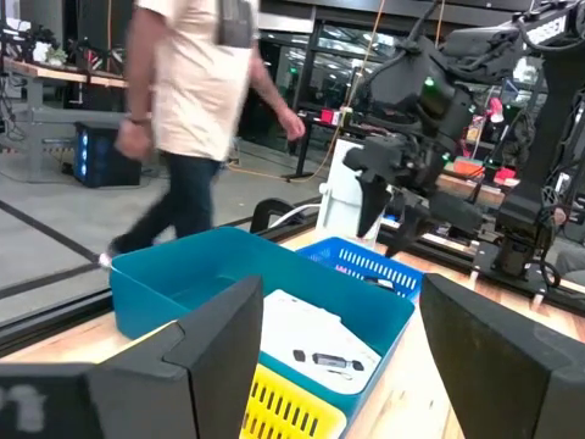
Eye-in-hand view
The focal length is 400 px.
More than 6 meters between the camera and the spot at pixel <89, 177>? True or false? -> false
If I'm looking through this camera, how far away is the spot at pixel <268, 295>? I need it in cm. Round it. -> approximately 46 centimeters
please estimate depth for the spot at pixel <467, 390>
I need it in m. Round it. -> approximately 0.08 meters
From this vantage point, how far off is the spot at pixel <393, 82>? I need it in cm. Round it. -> approximately 41 centimeters
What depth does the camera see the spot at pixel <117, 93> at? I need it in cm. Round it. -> approximately 338 centimeters
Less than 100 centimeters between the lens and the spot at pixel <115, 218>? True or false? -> false
